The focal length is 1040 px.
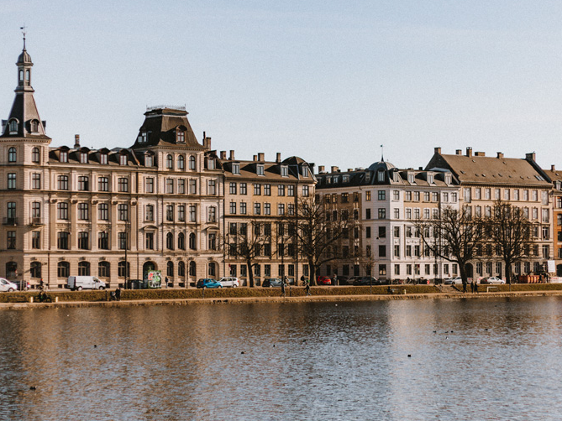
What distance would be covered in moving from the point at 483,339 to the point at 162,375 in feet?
88.1

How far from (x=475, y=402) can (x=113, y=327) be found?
43673 millimetres

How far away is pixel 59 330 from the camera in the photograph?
74.8m

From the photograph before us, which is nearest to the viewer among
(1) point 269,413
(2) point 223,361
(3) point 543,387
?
(1) point 269,413

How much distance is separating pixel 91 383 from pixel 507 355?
23.6 meters

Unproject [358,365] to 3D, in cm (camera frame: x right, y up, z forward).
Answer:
(385, -772, 5174)

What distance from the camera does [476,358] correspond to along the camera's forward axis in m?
54.7

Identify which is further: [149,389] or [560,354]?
[560,354]

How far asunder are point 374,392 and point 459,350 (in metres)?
18.5

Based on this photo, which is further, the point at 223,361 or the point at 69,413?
the point at 223,361

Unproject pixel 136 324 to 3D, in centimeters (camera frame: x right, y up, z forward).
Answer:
(-1100, -876, 8025)

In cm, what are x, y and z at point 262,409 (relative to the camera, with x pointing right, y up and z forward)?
(-65, -712, 3728)

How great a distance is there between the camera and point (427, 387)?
142 ft

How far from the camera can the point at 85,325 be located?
79.7 metres

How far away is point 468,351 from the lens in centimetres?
5834

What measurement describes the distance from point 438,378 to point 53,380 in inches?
667

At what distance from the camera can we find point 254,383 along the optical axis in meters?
44.5

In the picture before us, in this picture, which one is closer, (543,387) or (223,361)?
(543,387)

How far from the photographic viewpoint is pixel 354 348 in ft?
199

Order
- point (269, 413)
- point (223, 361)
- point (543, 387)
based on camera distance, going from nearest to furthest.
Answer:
point (269, 413)
point (543, 387)
point (223, 361)

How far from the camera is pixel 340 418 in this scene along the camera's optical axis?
35405mm

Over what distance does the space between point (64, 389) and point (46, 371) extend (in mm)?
6696

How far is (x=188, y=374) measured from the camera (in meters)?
47.8
